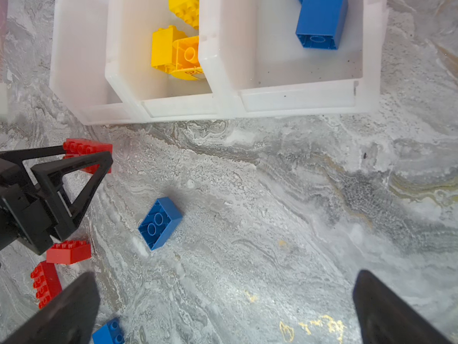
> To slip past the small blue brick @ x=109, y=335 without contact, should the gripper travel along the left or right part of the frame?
right
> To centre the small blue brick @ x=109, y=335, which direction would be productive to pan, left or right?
left
